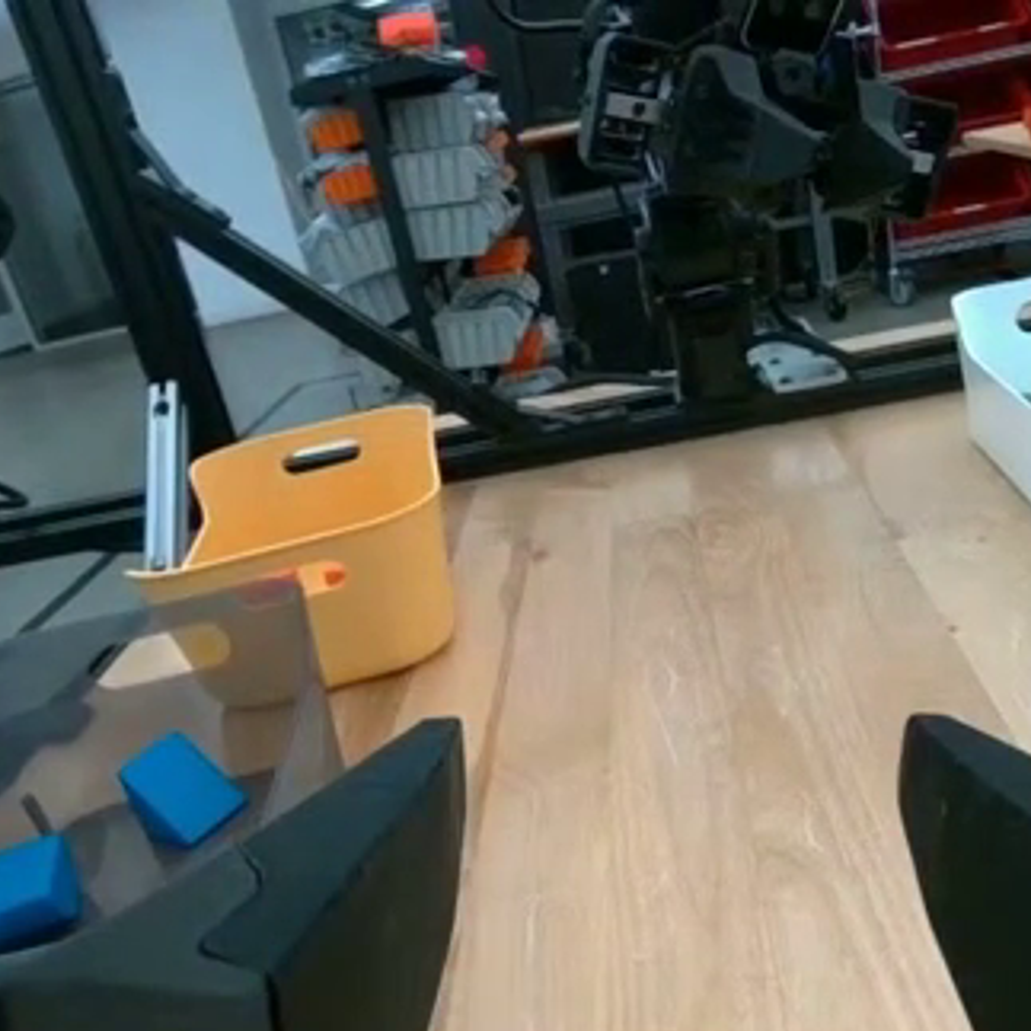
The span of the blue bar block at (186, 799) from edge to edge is 39 mm.
